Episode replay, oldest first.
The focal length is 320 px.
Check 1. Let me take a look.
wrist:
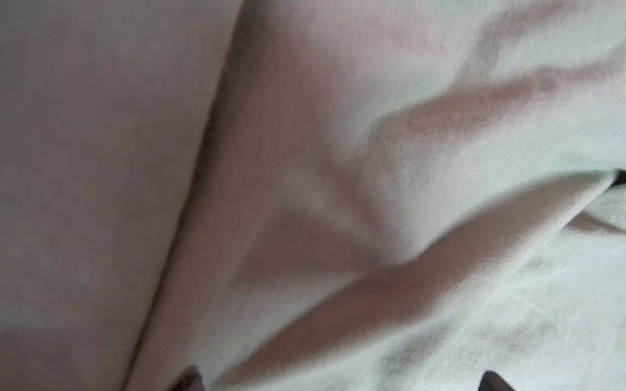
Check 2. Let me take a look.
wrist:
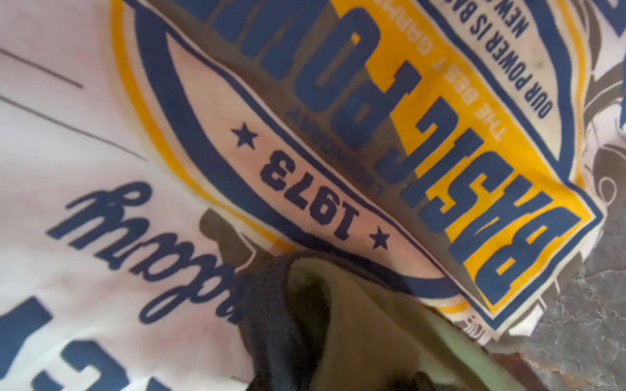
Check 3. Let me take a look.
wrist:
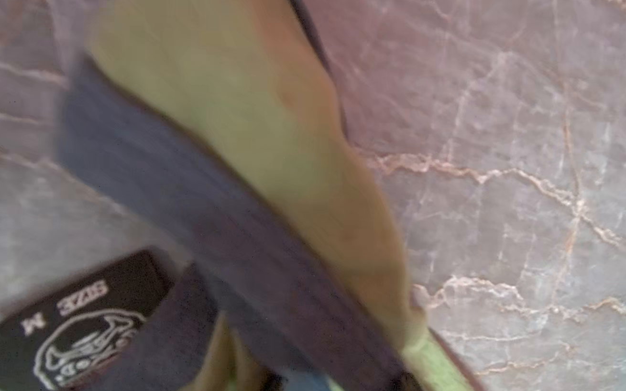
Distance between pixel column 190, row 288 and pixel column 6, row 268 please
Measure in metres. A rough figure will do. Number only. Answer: 0.04
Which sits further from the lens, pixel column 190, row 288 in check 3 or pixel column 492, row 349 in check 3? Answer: pixel column 492, row 349 in check 3
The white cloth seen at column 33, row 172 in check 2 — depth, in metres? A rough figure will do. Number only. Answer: 0.09
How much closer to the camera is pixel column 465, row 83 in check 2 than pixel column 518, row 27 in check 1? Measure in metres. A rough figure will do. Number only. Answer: 0.02
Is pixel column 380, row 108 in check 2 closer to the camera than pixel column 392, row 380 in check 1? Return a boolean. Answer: True
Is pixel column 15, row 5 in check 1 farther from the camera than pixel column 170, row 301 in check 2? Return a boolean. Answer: False
